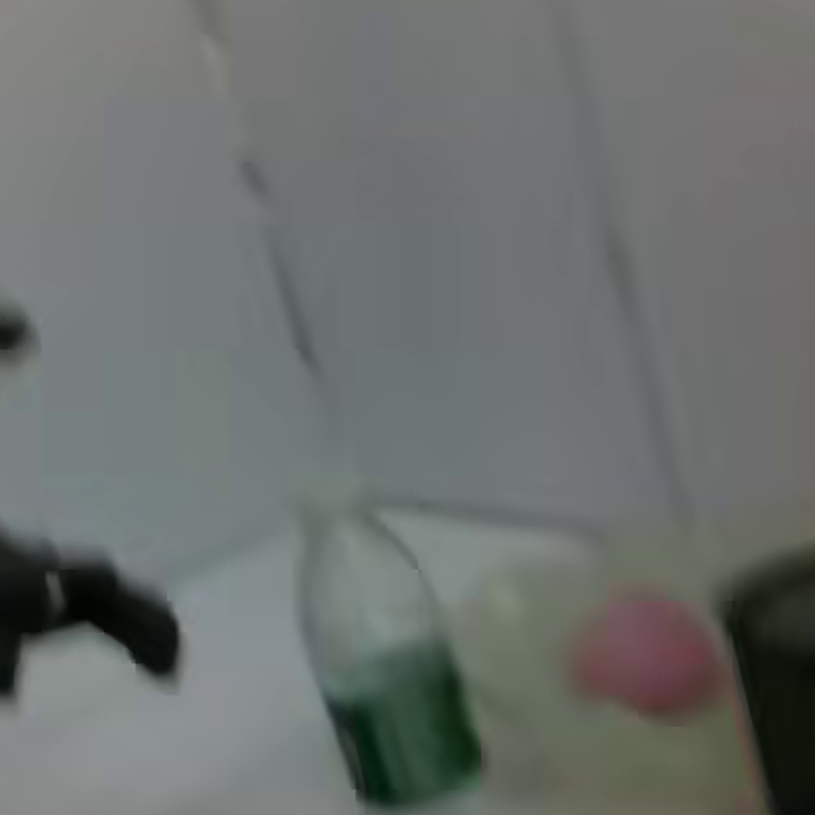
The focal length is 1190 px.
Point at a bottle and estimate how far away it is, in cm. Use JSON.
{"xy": [372, 615], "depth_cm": 47.8}
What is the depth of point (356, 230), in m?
0.942
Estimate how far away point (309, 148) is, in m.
0.957
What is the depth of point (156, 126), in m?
1.006
